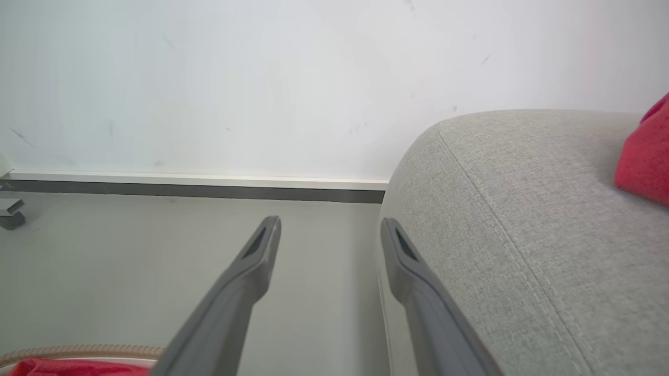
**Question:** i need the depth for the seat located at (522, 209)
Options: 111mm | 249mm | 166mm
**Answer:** 166mm

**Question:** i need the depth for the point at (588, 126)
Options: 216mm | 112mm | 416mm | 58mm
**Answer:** 216mm

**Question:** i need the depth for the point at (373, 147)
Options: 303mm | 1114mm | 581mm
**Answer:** 581mm

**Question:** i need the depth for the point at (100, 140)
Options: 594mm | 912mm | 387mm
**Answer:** 594mm

